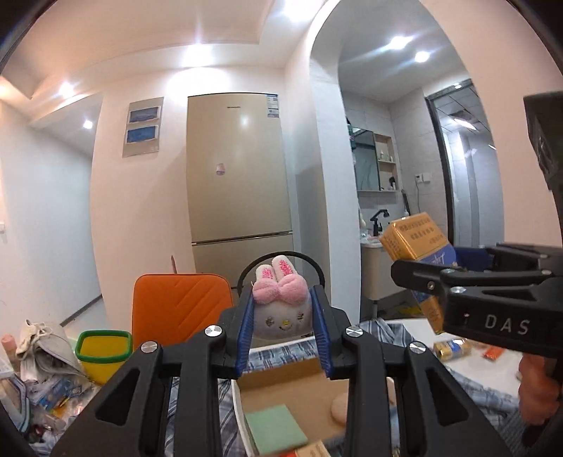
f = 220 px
Question: depth check: the fridge at pixel (239, 176) vs the carton at pixel (415, 243), which is farther
Answer: The fridge.

Question: Looking at this photo, what's the depth of the surface at (417, 94)? [feet]
Answer: 5.0 feet.

Question: What is the Euclidean distance between the open cardboard box at pixel (299, 383) and the fridge at pixel (239, 176)? [feet]
Answer: 3.1 feet.

Question: How far is the open cardboard box at pixel (299, 383) from me, looking through this camera? [feet]
Answer: 1.1 feet.

